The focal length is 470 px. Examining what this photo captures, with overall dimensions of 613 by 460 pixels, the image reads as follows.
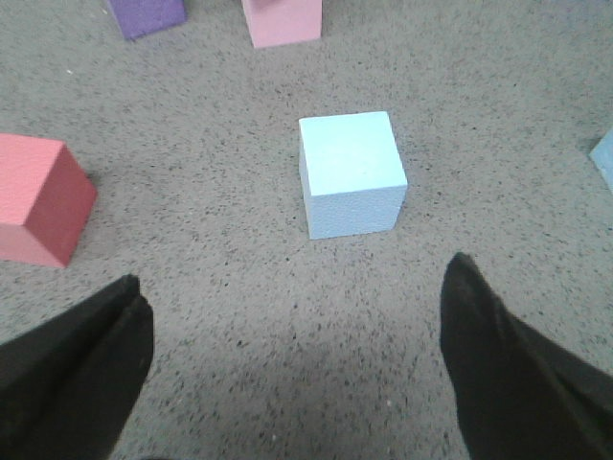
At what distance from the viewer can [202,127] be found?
0.38 m

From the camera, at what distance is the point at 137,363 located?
0.308ft

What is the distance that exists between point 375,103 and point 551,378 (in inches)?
13.44

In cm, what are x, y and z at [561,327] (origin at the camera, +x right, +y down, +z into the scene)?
(15.9, 7.4, 29.6)

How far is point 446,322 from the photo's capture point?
0.11m

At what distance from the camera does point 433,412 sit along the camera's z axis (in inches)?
10.66

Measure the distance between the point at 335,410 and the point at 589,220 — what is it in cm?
22.2

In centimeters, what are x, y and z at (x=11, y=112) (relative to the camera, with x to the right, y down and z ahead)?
(-24.1, -7.8, 38.5)

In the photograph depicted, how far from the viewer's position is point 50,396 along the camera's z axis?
68 millimetres

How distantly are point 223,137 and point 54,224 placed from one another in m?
0.14

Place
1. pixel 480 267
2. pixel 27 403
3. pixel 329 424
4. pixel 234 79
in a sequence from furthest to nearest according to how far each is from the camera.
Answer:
1. pixel 234 79
2. pixel 480 267
3. pixel 329 424
4. pixel 27 403

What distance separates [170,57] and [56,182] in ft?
0.58

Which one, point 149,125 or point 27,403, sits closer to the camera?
point 27,403

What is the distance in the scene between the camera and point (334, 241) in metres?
0.33

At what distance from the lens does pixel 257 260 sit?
319 mm

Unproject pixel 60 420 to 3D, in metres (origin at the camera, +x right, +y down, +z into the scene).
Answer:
(-0.037, 0.031, 0.070)

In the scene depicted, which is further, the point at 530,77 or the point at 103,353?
the point at 530,77

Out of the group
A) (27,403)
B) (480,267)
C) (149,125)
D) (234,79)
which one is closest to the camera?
(27,403)

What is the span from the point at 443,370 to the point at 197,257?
0.17 m

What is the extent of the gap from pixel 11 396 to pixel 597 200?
0.38 metres

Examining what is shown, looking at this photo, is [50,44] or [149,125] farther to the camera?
[50,44]

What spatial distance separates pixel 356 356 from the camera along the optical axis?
287 mm

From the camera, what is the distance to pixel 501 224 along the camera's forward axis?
334 millimetres
